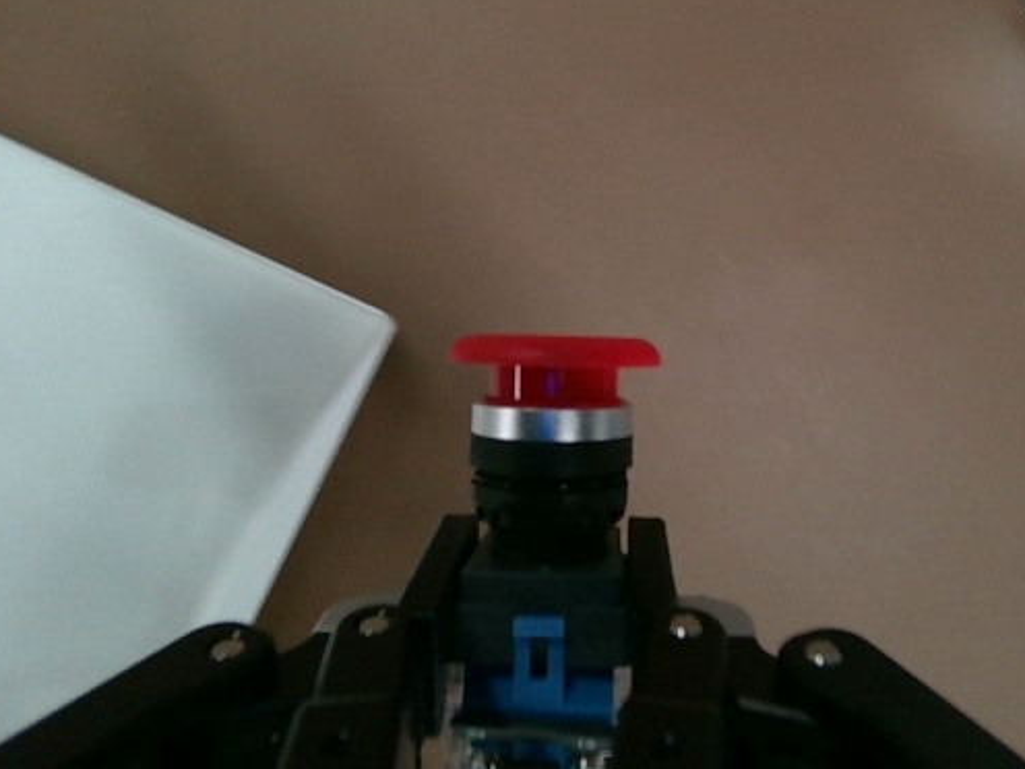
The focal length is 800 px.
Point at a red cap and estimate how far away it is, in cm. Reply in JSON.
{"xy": [542, 371], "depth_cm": 14.1}
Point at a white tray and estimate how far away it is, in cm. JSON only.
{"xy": [156, 387], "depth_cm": 30.9}
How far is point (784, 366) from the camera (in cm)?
44.4
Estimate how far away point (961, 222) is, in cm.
44.8
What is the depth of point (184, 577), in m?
0.30
